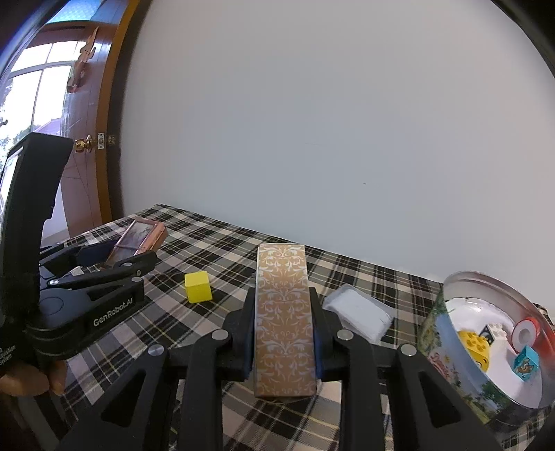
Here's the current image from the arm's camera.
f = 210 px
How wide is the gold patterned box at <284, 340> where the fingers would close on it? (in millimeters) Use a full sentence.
To fit around the gold patterned box at <284, 340>, the fingers should spread 25 millimeters.

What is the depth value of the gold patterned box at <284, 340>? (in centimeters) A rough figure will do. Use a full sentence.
In camera coordinates, the gold patterned box at <284, 340> has a depth of 8 centimeters.

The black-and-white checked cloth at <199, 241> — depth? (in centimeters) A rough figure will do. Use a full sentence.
The camera is separated from the black-and-white checked cloth at <199, 241> by 37 centimeters.

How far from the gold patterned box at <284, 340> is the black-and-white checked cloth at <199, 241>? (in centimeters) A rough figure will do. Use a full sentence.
A string stretched from the black-and-white checked cloth at <199, 241> to the gold patterned box at <284, 340> would measure 33 centimeters.

